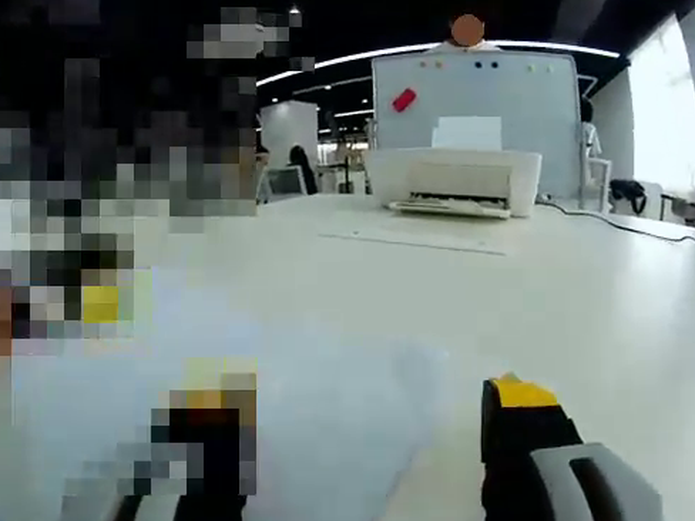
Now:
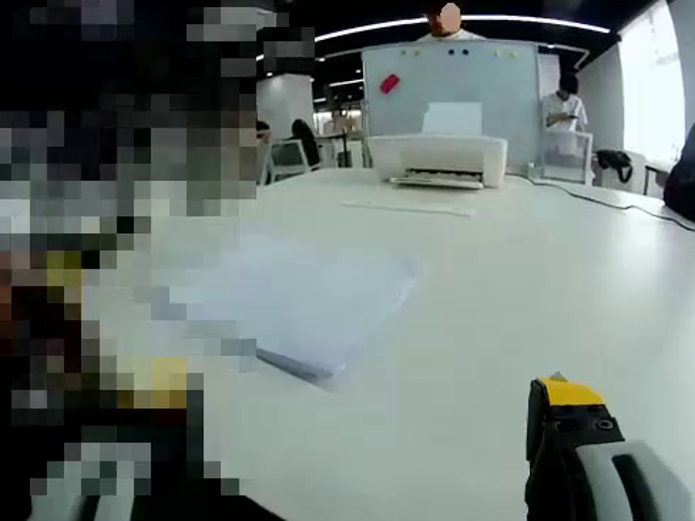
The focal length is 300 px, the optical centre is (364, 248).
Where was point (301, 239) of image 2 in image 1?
[240, 288]
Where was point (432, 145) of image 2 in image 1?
[450, 159]
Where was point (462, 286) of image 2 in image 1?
hidden
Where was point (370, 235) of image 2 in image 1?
[354, 287]
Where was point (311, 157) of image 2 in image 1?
[309, 185]
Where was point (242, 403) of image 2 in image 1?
out of view
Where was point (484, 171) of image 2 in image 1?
[511, 196]
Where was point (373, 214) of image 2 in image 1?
[365, 250]
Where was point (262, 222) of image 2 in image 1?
[208, 255]
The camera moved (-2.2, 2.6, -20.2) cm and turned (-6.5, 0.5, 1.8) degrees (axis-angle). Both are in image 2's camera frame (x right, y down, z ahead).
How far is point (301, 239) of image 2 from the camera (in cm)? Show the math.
In image 1: (240, 288)
Lens distortion: too large to triangulate
Estimated depth ~ 48.5 cm
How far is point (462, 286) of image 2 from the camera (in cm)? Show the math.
In image 1: hidden, so can't triangulate
Estimated depth ~ 31.4 cm
